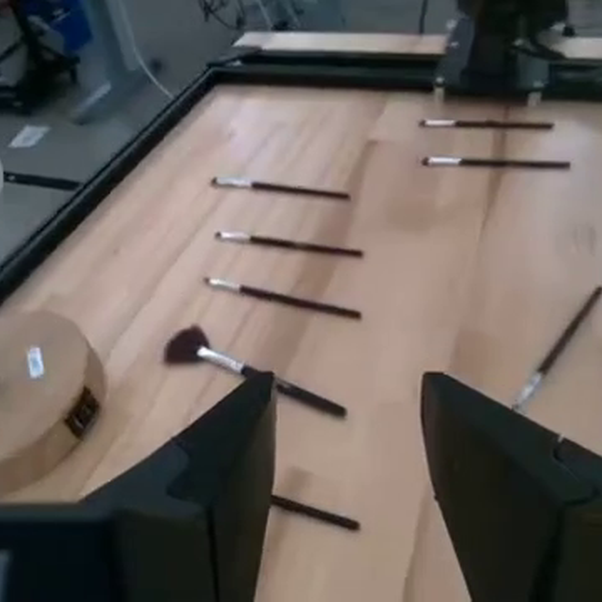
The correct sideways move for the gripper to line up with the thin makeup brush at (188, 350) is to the left.
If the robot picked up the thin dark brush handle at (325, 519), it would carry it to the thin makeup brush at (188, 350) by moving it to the left in the frame.
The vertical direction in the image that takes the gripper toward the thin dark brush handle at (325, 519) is down.
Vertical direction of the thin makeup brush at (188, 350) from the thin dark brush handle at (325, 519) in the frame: up
